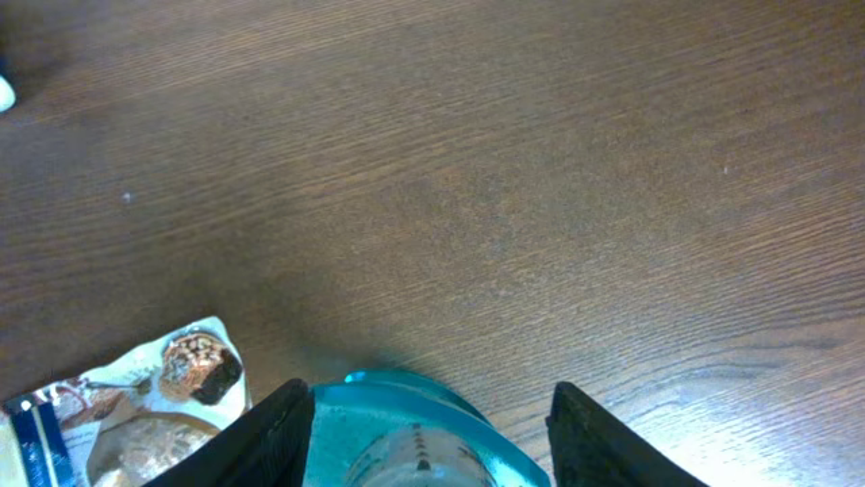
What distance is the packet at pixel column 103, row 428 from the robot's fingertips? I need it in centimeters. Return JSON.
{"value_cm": 19.5}

